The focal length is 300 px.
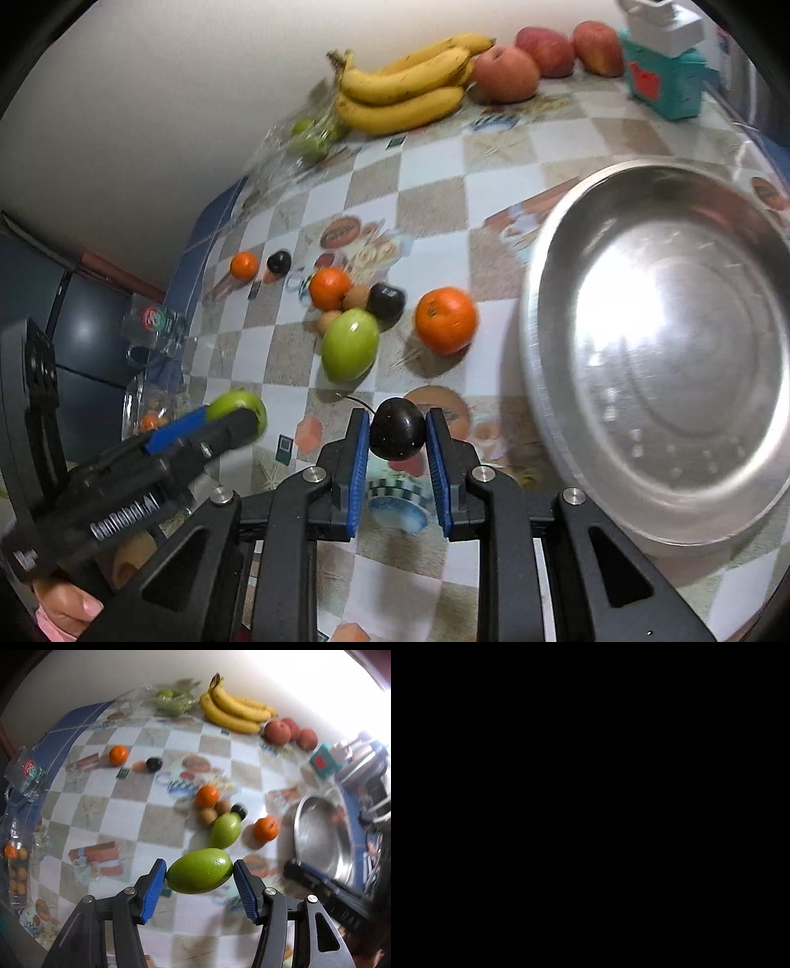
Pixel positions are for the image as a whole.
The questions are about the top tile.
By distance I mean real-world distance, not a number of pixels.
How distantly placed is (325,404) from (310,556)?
0.18 metres

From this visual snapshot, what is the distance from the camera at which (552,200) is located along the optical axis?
183 mm

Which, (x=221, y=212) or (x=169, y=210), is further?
(x=169, y=210)

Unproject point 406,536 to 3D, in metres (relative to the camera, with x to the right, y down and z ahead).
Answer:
(0.008, 0.126, 0.164)

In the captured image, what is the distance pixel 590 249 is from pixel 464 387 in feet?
0.39

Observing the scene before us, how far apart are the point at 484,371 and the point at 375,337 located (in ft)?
0.24

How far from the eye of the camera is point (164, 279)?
1.07 metres

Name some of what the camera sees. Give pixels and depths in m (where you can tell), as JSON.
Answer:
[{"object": "dark plum", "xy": [397, 436], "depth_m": 0.116}, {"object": "bowl", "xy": [657, 355]}]

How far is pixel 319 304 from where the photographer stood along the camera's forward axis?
0.760 feet

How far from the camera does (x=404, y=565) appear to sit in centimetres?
15.7

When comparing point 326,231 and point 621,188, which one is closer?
point 621,188

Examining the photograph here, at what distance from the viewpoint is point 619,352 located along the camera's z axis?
5.38 inches

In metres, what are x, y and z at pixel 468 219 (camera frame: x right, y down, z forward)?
(0.058, -0.092, 0.214)

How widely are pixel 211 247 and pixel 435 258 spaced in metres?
0.48

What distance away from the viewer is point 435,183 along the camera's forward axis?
9.52 inches

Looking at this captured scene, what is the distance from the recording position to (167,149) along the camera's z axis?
440 millimetres

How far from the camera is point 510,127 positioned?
8.64 inches

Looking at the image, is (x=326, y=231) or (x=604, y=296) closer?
(x=604, y=296)
